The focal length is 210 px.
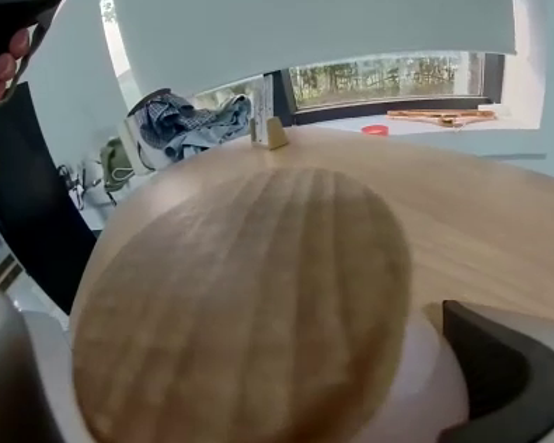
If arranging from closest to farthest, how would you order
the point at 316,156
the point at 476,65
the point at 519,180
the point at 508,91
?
the point at 519,180, the point at 316,156, the point at 508,91, the point at 476,65

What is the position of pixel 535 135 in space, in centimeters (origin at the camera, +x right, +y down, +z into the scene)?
(78.8, -26.7, 30.8)

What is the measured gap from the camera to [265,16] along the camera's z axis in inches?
22.18

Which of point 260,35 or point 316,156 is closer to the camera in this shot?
point 316,156

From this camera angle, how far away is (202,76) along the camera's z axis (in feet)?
2.64

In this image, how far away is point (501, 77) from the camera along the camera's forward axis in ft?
1.29

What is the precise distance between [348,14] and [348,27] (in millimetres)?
42

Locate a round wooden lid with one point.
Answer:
(243, 330)

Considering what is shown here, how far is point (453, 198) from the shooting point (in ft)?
0.41

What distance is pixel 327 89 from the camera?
850mm

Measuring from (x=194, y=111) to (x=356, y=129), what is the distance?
59.4 cm

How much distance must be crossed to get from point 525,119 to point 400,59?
0.61m

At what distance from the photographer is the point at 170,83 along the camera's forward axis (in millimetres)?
884

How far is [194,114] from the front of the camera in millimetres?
743

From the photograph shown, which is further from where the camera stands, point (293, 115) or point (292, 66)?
point (293, 115)

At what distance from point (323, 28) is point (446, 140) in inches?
21.38

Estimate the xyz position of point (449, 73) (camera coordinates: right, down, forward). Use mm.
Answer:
(765, -709, 628)

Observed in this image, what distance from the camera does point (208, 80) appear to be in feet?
2.66
